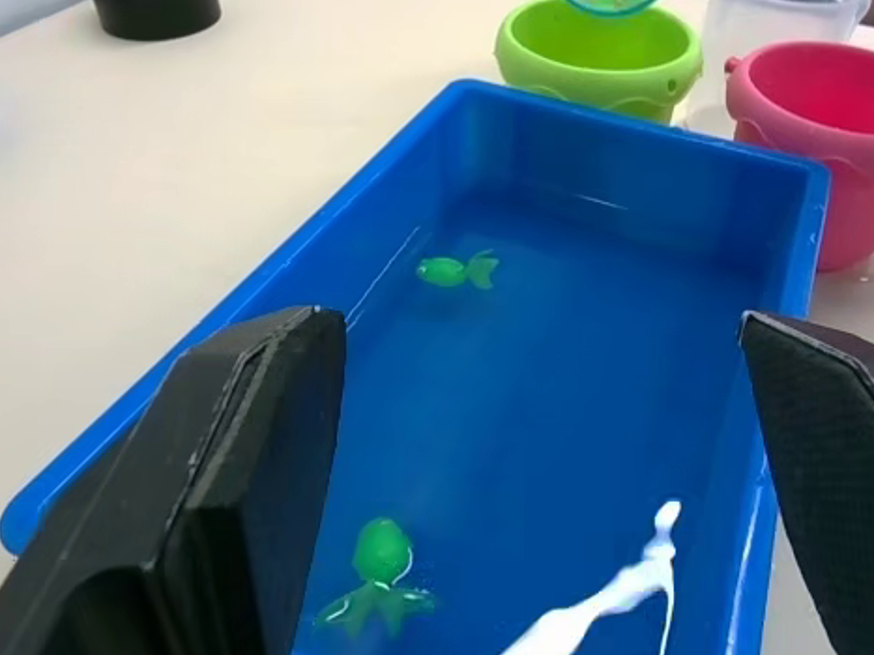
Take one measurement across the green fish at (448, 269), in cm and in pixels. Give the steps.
Actual size: about 3.6 cm
Edge pixels: (416, 269), (493, 269)
Size in the image = 493 - 416 = 77 px
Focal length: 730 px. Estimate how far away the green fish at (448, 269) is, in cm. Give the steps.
Distance = focal length * actual size / size in the image = 730 * 3.6 / 77 = 34.1 cm
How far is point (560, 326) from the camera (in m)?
0.321
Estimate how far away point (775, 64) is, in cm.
38.1
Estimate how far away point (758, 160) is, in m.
0.317
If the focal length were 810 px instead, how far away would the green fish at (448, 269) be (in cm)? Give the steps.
Distance = focal length * actual size / size in the image = 810 * 3.6 / 77 = 37.9 cm
